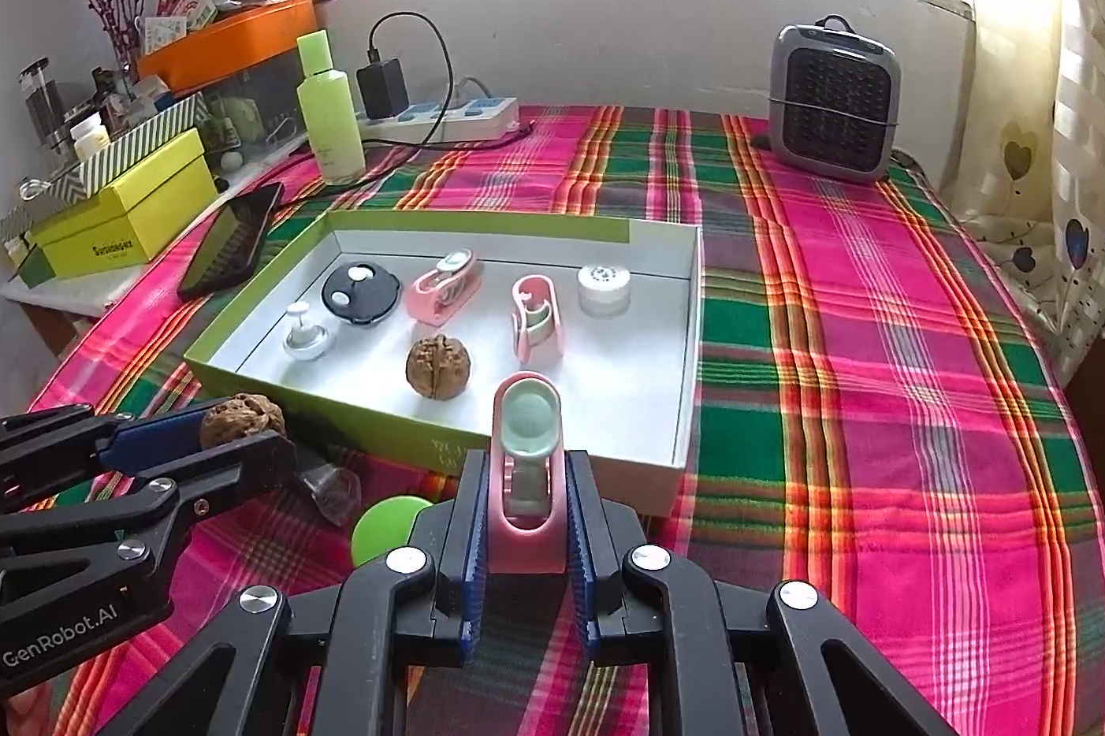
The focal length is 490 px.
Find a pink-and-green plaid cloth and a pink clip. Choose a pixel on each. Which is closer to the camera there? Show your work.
Pink-and-green plaid cloth: at (889, 450), depth: about 16.4 cm
Pink clip: at (526, 447), depth: about 11.3 cm
Depths: 11.3 < 16.4
Closer to the camera: pink clip
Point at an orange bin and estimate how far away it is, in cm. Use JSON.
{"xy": [250, 38], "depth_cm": 45.6}
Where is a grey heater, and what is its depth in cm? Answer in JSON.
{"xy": [832, 83], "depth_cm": 29.3}
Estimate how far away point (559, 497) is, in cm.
10.4
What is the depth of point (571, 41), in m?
0.54
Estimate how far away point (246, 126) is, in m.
0.55
